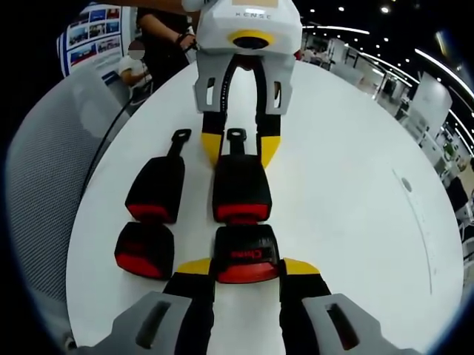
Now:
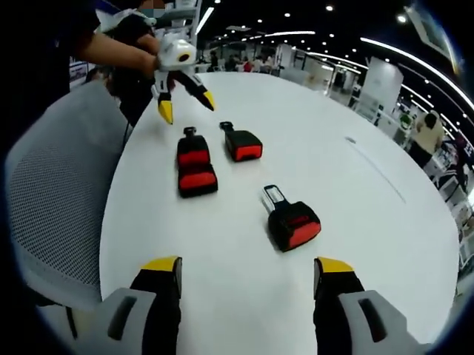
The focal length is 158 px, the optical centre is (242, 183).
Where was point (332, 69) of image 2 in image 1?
[383, 75]
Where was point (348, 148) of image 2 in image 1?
[402, 201]
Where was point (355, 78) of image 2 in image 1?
[404, 90]
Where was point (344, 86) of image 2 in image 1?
[392, 95]
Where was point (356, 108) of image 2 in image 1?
[403, 122]
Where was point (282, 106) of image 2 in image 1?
[329, 110]
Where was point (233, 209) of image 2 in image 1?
hidden
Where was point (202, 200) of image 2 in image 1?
[150, 280]
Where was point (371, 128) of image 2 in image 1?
[423, 160]
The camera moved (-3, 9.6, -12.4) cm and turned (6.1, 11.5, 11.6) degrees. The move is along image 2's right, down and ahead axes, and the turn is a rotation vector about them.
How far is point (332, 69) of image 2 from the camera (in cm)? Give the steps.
Same point in image 1: (383, 75)
Lens distortion: too large to triangulate
Depth ≈ 360.5 cm
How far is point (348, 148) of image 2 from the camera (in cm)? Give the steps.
Same point in image 1: (402, 201)
Lens distortion: too large to triangulate
Depth ≈ 35.7 cm
